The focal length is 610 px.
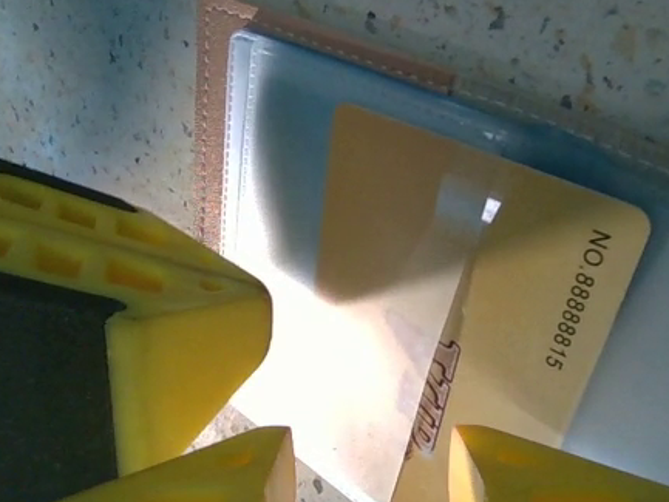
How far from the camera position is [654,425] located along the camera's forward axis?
90 millimetres

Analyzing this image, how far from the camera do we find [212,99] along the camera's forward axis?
140mm

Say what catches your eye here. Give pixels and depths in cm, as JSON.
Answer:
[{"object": "tan card", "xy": [484, 303], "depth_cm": 10.3}]

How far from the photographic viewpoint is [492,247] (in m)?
0.098

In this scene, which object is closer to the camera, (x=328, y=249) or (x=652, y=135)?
(x=652, y=135)

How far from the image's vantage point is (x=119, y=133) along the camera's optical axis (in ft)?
0.556

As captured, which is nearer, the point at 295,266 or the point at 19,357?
the point at 19,357

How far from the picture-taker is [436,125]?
0.322ft

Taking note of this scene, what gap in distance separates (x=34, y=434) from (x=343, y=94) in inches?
2.89

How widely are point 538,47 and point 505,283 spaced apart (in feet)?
0.124

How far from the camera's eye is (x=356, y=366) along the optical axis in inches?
5.15

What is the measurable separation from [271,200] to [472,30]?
5.6 centimetres

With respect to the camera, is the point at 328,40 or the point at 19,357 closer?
the point at 19,357

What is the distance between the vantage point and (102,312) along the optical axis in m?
0.087

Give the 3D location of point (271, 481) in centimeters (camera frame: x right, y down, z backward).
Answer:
(-0.8, 2.8, -7.5)

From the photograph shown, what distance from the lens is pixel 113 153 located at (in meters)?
0.176

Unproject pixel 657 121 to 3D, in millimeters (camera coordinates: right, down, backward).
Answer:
(46, -18, -83)

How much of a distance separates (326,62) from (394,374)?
0.205 ft
